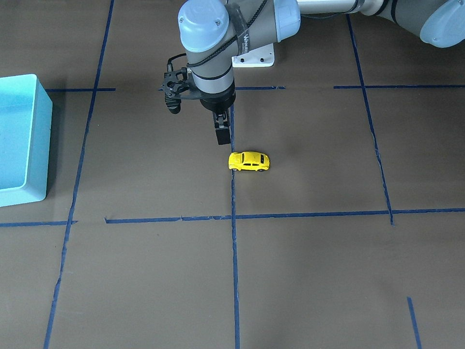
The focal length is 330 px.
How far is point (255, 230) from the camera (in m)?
0.82
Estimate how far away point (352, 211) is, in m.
0.85
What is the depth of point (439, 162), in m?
0.92
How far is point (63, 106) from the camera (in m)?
0.95
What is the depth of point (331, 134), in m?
0.95
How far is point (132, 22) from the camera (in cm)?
108.2
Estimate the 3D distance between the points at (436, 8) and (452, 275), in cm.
59.1
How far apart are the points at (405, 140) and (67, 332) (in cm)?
96.3
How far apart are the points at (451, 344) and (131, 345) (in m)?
0.70
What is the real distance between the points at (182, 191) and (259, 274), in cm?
28.3
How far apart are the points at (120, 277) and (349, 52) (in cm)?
92.2
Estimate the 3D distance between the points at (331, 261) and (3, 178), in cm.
84.3
